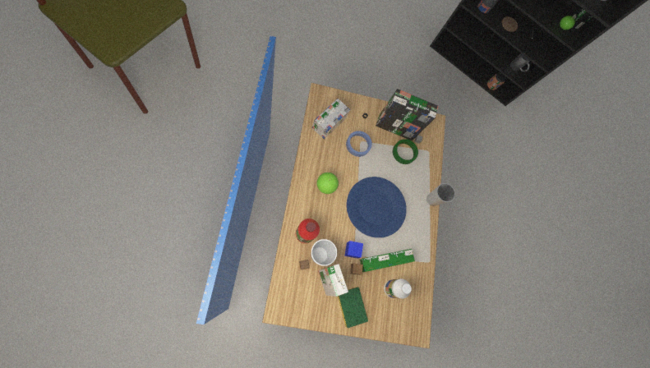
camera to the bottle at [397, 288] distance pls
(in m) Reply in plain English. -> About 1.18 metres.
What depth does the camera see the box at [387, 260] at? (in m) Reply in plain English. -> I'd estimate 1.28 metres.
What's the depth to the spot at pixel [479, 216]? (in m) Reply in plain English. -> 2.11 metres, roughly.
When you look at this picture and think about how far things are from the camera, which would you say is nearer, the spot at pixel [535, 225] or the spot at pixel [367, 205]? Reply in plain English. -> Should be the spot at pixel [367, 205].
